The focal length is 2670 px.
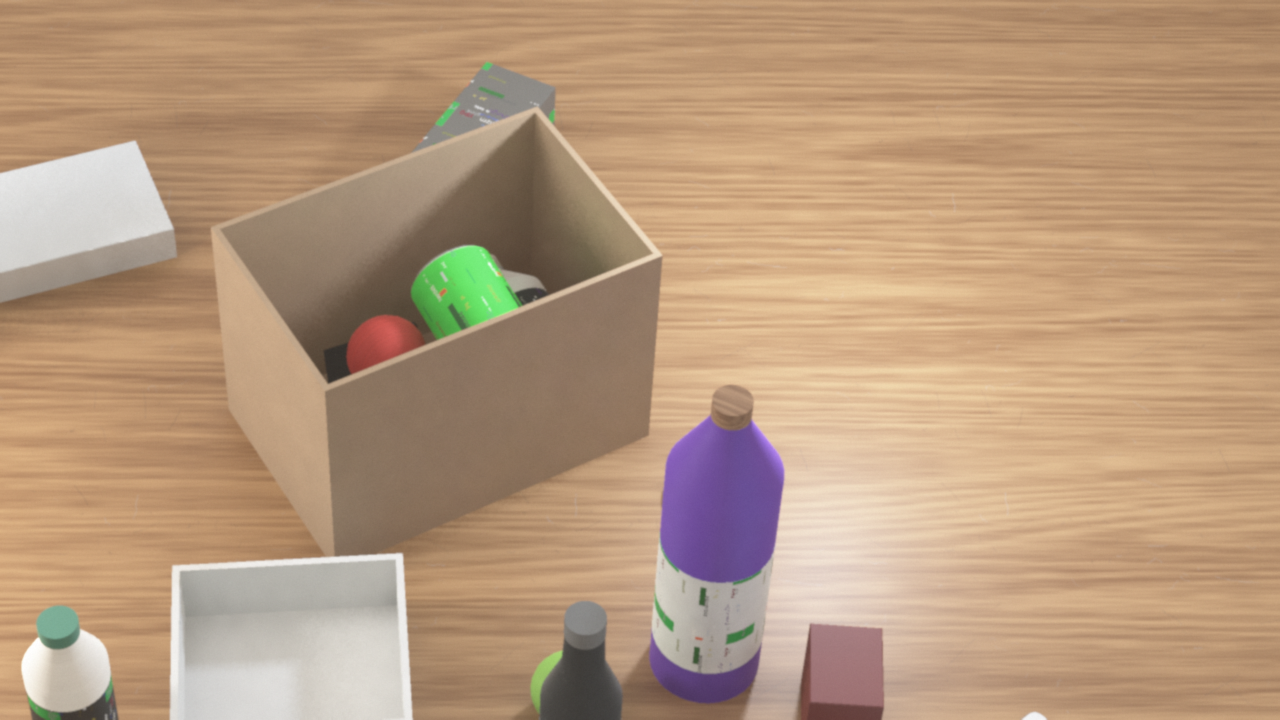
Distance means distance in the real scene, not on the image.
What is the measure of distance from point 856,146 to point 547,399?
1.721 ft

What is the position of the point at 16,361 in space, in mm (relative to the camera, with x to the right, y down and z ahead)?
(-540, 1, 2310)

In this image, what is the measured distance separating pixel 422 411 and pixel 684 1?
0.742 meters

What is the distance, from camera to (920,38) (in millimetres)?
2658

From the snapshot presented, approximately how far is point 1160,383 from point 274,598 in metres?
0.805

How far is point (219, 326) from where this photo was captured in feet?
7.708

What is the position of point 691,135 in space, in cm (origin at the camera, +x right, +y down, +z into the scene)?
(4.9, -21.4, 254.6)

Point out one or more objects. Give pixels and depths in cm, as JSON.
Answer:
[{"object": "box", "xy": [843, 673], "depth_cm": 203.4}]

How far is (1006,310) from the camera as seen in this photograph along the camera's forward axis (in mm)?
2409

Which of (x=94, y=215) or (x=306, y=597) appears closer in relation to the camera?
(x=306, y=597)

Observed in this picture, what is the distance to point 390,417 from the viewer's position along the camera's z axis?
2076 millimetres

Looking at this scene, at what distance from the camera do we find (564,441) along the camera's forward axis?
2.226 m

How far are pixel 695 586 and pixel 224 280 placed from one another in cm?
46.7

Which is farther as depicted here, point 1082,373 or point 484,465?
point 1082,373

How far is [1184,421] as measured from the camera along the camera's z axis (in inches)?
91.67

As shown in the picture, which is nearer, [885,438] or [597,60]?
[885,438]

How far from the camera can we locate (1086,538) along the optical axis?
2.234m

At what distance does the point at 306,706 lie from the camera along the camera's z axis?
2.079 m
